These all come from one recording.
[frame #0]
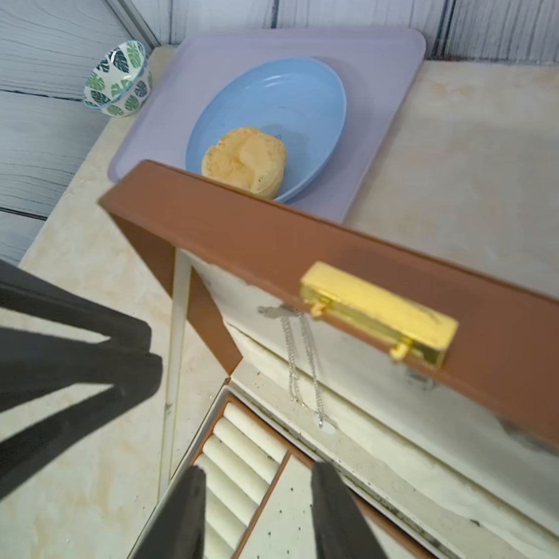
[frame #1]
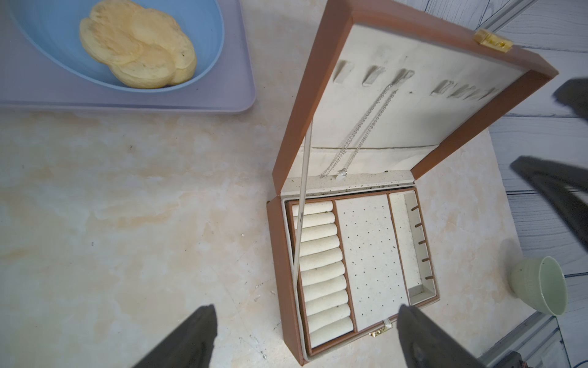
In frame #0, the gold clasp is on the right.
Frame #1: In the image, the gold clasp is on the right.
